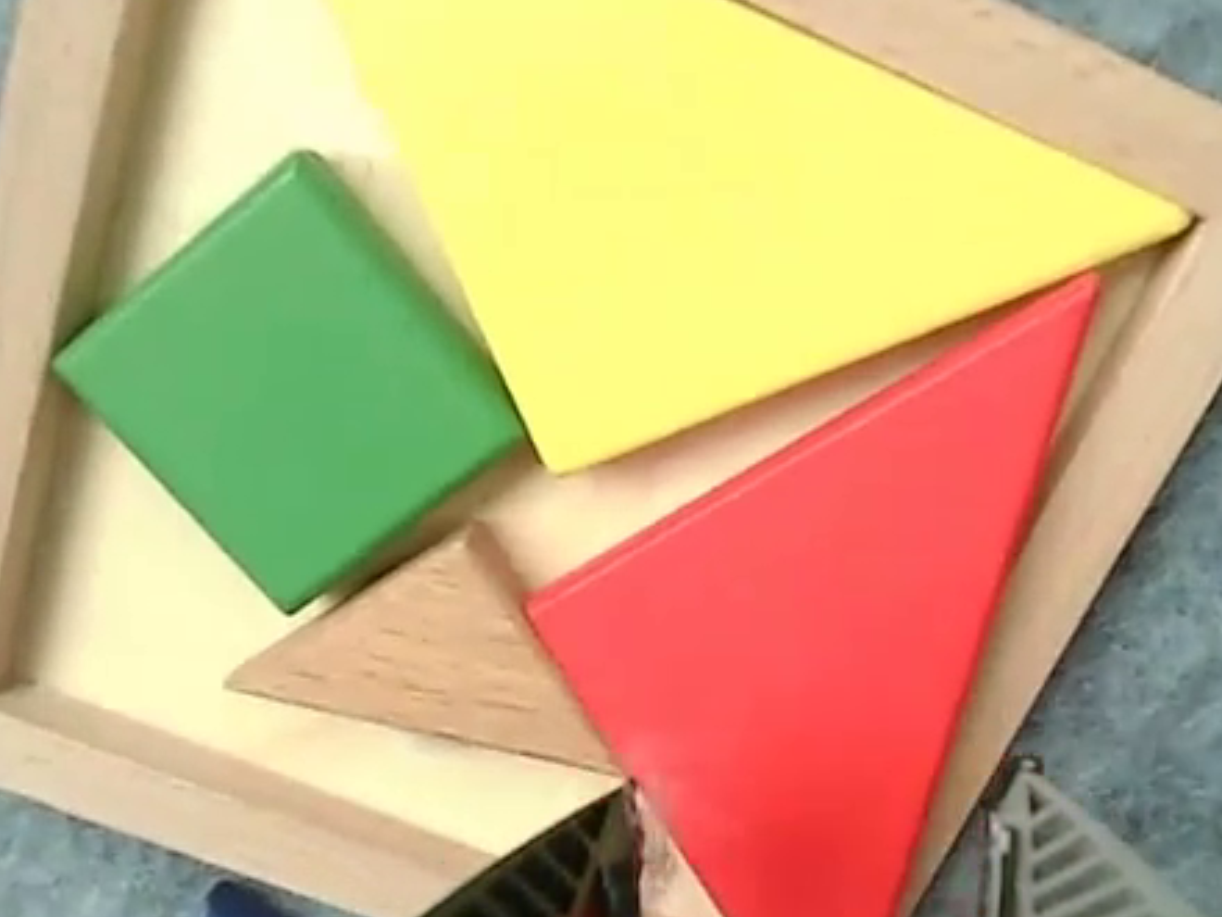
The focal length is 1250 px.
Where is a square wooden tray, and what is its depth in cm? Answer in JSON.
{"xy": [79, 626], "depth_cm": 14.8}
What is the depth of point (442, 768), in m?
0.155
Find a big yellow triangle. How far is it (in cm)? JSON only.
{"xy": [695, 209], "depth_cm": 12.3}
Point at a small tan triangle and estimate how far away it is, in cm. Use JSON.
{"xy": [429, 654], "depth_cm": 14.2}
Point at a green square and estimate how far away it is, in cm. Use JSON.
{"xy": [287, 376], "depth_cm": 12.9}
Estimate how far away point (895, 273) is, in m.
0.125
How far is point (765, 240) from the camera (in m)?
0.124
